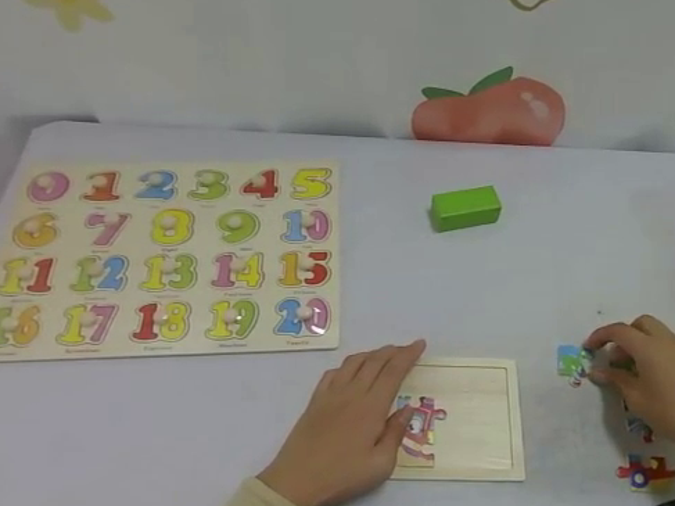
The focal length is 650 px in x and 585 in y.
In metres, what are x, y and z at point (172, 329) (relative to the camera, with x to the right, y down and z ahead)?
(-0.136, 0.071, 0.566)

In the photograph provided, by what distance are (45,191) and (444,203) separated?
14.71 inches

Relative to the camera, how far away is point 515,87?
0.597 metres

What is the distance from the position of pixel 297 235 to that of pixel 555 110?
288 millimetres

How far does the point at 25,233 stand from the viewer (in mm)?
626

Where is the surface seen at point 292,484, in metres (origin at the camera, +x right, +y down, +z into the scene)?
(-0.030, 0.176, 0.450)

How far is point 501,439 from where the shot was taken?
50.0 cm

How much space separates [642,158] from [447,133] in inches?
8.68

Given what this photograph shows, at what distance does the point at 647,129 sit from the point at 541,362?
1.037 ft

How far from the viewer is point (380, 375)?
49.8cm

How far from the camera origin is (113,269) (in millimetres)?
603

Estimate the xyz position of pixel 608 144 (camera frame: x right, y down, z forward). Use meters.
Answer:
(0.298, -0.132, 0.678)

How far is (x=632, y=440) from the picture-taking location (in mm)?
493

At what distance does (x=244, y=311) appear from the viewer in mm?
570

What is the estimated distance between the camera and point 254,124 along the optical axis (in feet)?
2.204

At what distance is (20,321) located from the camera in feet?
1.897

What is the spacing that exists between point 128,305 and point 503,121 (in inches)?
15.74
